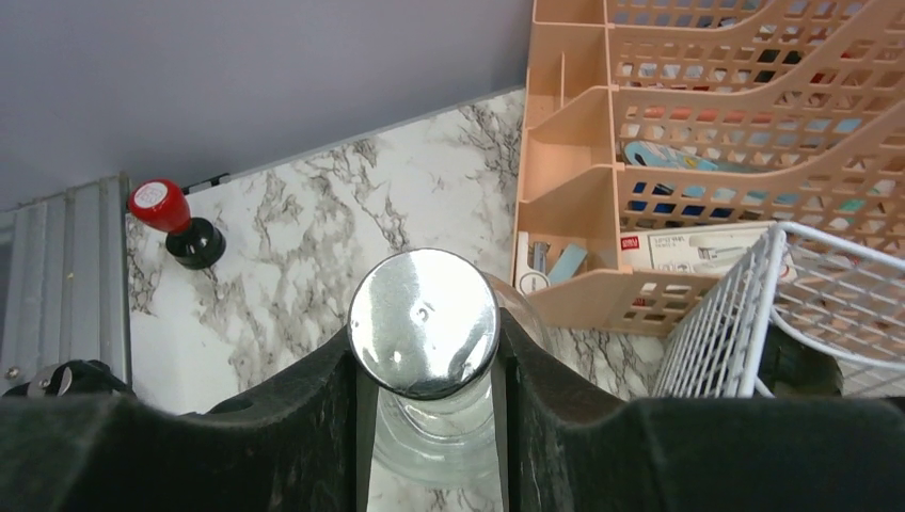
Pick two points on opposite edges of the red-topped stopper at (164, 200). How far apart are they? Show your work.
Actual span ≈ 3.4 cm
Opposite edges: (152, 226), (173, 184)
Span in pixels = sqrt((173 - 152)^2 + (226 - 184)^2) = 47 px
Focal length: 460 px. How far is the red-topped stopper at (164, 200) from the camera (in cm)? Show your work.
Distance = focal length * actual span / span in pixels = 460 * 3.4 / 47 = 33.3 cm
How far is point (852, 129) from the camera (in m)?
0.35
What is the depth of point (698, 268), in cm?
30.7
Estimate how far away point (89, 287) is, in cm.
38.0
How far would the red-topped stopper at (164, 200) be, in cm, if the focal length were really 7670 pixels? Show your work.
Distance = focal length * actual span / span in pixels = 7670 * 3.4 / 47 = 554.9 cm
